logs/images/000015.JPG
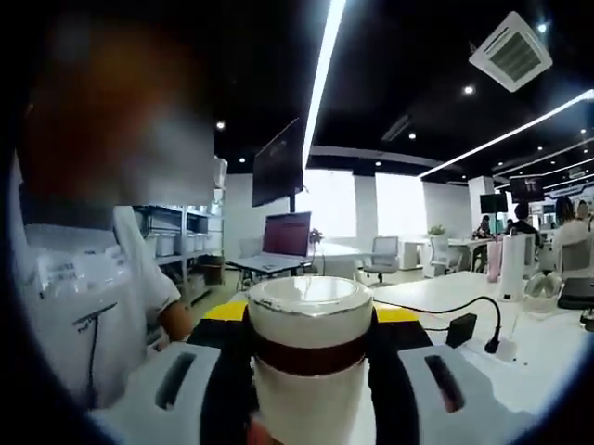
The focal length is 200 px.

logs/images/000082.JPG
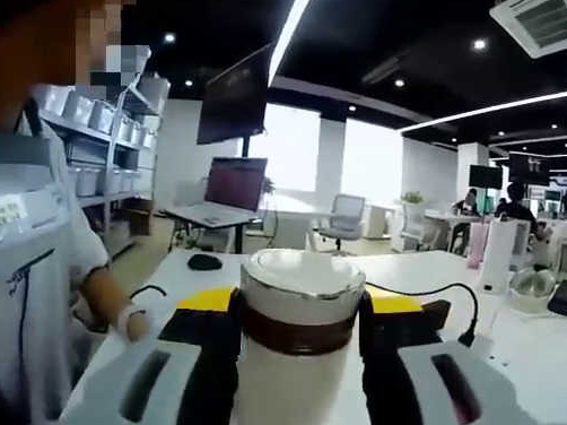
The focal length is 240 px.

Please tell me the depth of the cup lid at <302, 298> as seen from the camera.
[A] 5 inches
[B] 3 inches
B
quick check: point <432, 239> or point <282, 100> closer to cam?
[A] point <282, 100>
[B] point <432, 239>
B
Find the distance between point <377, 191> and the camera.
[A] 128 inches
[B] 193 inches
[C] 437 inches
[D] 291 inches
B
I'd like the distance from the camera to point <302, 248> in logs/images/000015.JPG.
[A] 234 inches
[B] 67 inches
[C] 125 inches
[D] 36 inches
D
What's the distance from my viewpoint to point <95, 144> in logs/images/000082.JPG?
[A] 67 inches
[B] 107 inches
A
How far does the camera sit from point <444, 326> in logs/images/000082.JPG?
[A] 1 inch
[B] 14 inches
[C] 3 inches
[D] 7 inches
B
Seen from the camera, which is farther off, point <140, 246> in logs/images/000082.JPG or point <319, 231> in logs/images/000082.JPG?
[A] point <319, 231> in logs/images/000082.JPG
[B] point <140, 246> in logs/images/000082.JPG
A
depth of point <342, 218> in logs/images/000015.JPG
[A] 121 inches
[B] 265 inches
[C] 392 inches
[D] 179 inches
D
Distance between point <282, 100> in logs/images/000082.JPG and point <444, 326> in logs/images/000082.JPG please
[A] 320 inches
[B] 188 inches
B
